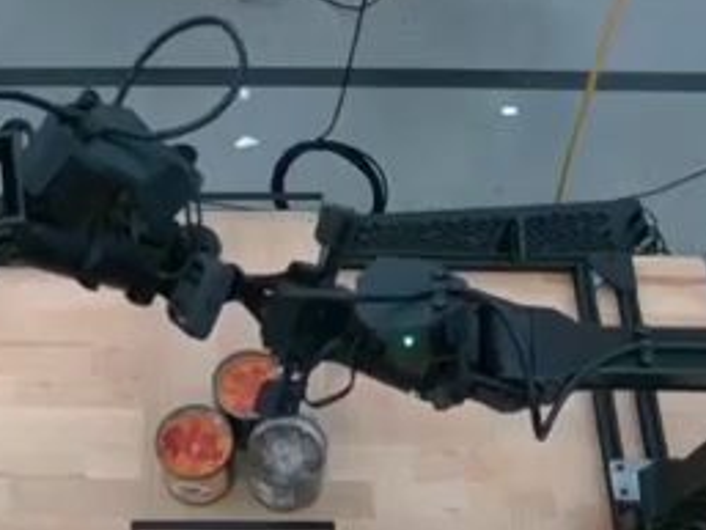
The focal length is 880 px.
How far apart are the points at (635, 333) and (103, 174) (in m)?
0.40
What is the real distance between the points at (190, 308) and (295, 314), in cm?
7.9
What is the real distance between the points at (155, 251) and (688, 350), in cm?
39.6
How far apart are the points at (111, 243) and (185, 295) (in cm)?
6.5
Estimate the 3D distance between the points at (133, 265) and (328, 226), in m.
0.15
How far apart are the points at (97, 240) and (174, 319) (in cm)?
7.7
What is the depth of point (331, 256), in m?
0.70
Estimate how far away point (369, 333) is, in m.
0.67
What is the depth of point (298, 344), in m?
0.64
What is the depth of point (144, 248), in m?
0.64
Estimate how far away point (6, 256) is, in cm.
59.5
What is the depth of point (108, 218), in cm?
61.6
